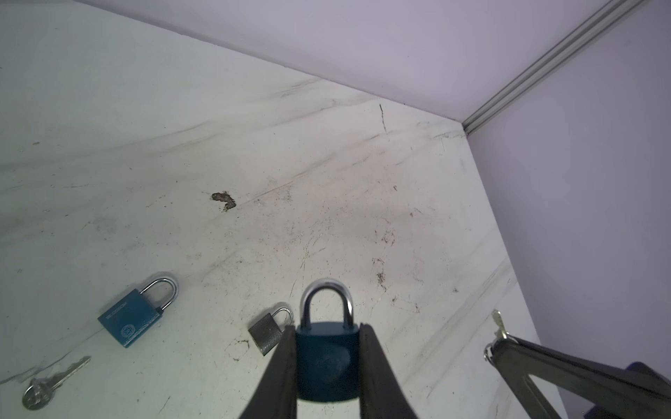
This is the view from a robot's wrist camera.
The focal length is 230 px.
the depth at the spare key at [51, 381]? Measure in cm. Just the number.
20.1
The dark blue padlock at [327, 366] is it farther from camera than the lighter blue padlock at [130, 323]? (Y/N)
N
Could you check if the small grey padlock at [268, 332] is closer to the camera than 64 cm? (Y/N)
Y
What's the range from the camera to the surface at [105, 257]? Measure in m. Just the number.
0.246
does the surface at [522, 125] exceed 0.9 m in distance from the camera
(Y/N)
N
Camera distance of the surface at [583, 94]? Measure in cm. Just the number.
47.3
